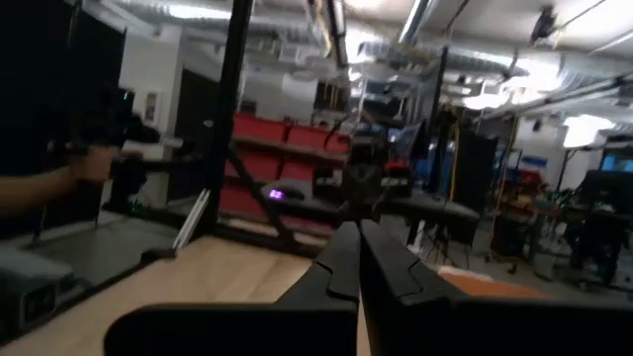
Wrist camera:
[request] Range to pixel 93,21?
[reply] around 248.2 centimeters
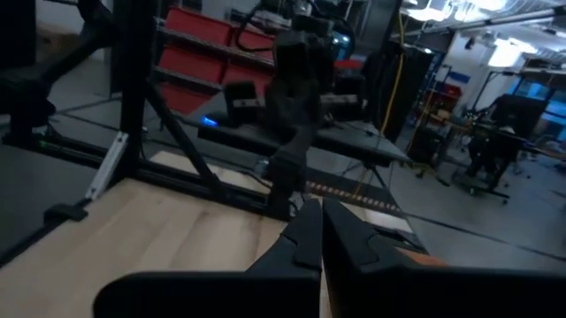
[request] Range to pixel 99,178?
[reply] around 58.2 centimeters
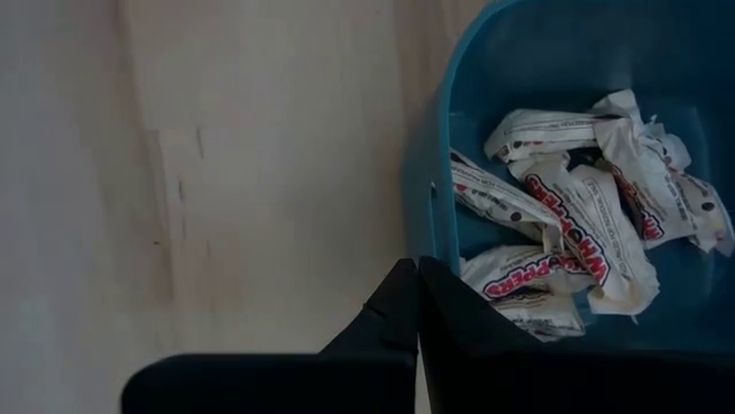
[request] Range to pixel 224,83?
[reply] around 16.0 centimeters
